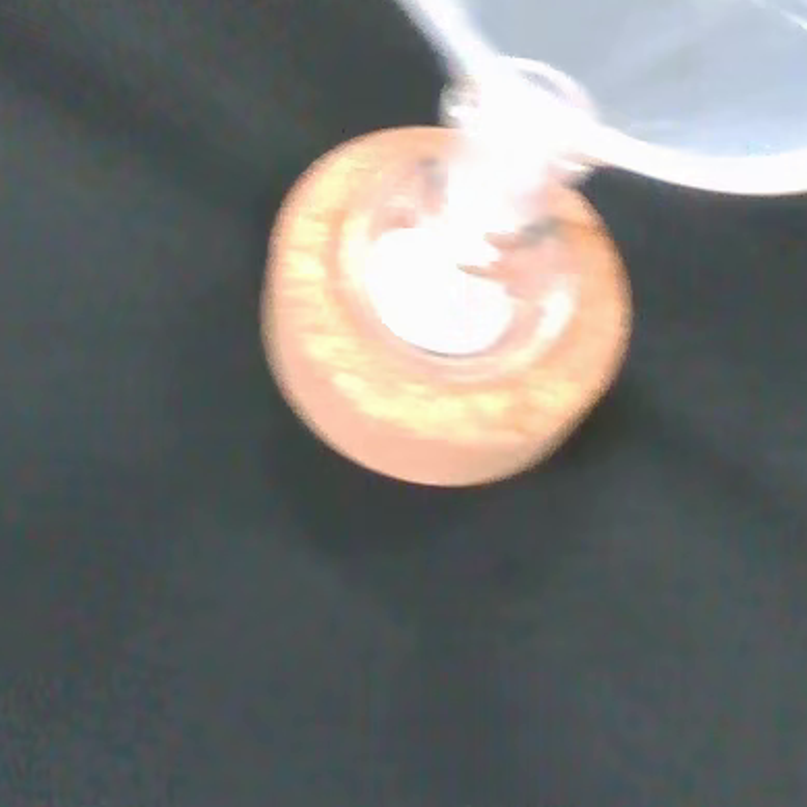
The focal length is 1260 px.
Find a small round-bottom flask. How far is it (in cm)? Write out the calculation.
Position in the image: (451, 301)
Endpoints: (403, 129), (485, 481)
Span in pixels = √((485 − 403)² + (481 − 129)²) = 361 px
Actual span ≈ 8.2 cm
Distance from the camera = focal length × actual span ÷ span in pixels = 1260 × 8.2 ÷ 361 = 28.6 cm
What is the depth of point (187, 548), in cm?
27.0
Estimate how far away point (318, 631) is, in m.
0.270
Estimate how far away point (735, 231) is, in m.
0.335
